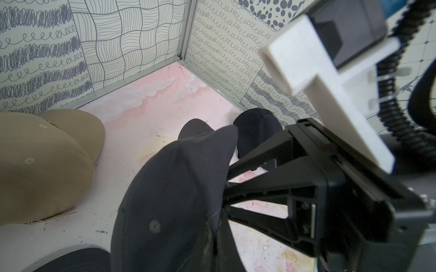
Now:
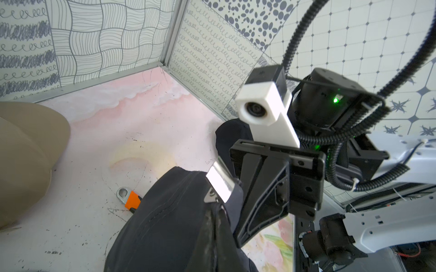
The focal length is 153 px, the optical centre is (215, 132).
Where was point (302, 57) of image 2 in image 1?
hidden
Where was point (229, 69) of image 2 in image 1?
[246, 56]
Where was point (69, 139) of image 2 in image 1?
[105, 138]
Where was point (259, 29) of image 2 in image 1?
[277, 9]
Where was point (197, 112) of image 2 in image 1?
[214, 104]
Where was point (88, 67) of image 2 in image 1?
[114, 71]
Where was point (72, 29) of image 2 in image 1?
[97, 39]
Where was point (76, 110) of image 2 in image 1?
[108, 112]
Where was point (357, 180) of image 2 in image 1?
moved
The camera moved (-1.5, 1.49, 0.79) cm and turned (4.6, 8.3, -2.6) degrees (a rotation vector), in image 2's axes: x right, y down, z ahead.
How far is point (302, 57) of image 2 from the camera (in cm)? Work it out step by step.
In image 1: hidden, so can't triangulate
Depth ≈ 49.2 cm
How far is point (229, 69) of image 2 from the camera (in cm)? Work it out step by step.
In image 1: (246, 56)
Lens distortion: small, but non-square pixels can throw off triangulation
Depth ≈ 61.1 cm
